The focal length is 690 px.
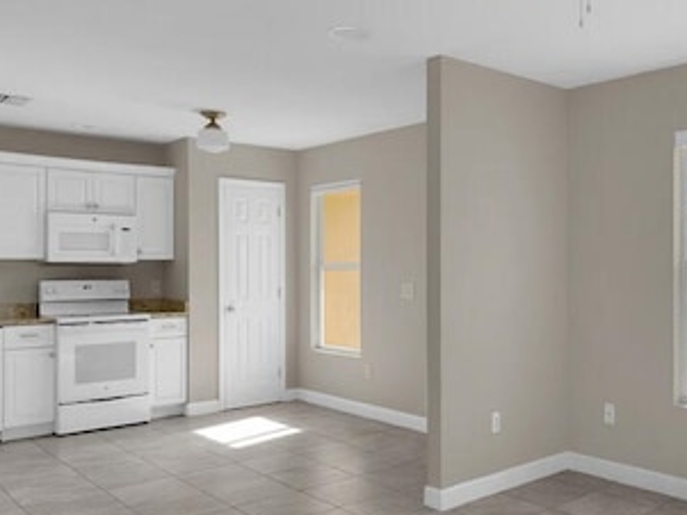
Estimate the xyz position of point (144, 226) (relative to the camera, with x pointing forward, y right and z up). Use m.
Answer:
(6.87, -1.76, 0.28)

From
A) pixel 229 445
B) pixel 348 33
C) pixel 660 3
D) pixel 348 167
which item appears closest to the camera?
pixel 660 3

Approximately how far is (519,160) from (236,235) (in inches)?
137

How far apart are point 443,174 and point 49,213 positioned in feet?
12.8

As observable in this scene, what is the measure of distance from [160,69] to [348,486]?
2820 mm

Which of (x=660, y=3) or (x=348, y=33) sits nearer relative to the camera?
(x=660, y=3)

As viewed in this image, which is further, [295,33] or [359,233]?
[359,233]

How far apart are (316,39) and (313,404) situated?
13.8 ft

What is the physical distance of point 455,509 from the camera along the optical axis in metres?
3.88

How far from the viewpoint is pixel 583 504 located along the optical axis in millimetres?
3807

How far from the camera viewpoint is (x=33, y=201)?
6394mm

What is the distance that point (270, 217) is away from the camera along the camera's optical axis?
23.7 feet

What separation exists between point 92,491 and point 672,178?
159 inches

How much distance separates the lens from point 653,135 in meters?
3.98

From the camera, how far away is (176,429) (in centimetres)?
624

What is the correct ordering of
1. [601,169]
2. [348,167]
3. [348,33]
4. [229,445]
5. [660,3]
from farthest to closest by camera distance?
1. [348,167]
2. [229,445]
3. [601,169]
4. [348,33]
5. [660,3]

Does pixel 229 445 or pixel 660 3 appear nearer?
pixel 660 3

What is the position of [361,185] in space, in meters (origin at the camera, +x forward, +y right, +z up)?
(6.45, 0.20, 0.66)

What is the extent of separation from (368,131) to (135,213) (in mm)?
2279

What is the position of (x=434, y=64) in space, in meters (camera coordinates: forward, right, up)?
(3.97, 0.54, 1.11)

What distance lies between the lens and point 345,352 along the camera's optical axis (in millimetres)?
6749

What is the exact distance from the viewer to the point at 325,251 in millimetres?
7209

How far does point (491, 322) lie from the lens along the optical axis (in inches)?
163
